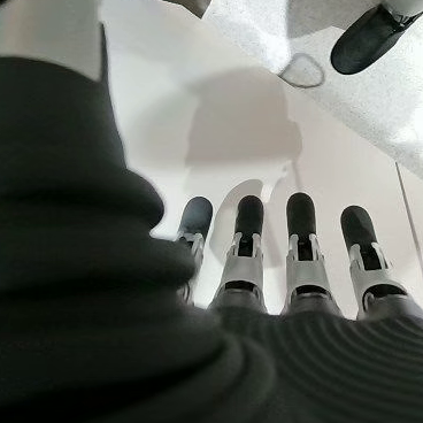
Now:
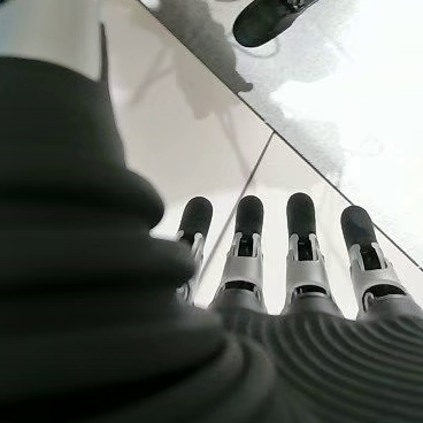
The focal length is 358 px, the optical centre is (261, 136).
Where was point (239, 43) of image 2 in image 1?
[338, 71]
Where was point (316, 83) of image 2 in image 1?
out of view
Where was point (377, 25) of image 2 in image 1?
out of view
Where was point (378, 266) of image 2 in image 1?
on the gripper
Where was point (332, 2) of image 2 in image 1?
out of view
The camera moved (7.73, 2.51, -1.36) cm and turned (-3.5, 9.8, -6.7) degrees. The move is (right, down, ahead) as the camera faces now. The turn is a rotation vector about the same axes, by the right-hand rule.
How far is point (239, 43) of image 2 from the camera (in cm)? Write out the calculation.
Same point in image 1: (338, 71)
Lens distortion: small
With the camera's turn undone = (338, 71) rotated by (3.5, -9.8, 6.7) degrees = (284, 56)
Disparity in x = 284 - 239 = 45 px
Pixels from centre = 284 - 261 = 23 px
Depth = (focal length * move right - pixels from centre * move ahead) / disparity = (358 * 7.73 - 23 * (-1.36)) / 45 = (2767.34 - (-31.28)) / 45 = 2798.62 / 45 = 62.2 cm
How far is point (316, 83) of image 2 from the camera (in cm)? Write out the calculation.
Same point in image 1: out of view, so can't triangulate
Estimated depth: about 63.9 cm
